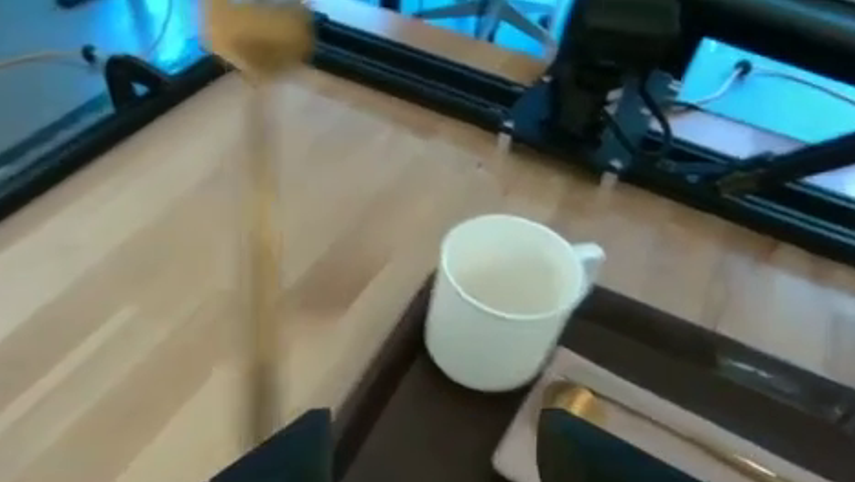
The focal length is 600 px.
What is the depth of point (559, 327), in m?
0.353
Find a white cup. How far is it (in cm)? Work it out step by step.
Pixel: (515, 277)
Edge pixels: (473, 387), (533, 222)
Size in the image = √((533 − 473)² + (387 − 222)²) = 176 px
Real size ≈ 11.3 cm
Distance from the camera = focal length × real size ÷ size in the image = 600 × 11.3 ÷ 176 = 38.5 cm
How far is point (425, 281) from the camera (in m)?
0.474
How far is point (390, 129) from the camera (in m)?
0.605
